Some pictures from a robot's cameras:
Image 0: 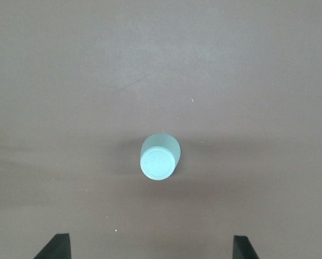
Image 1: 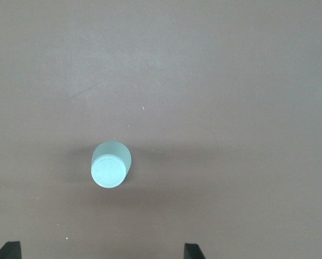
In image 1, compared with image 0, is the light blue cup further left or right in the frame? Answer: left
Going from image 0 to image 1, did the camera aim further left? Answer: no
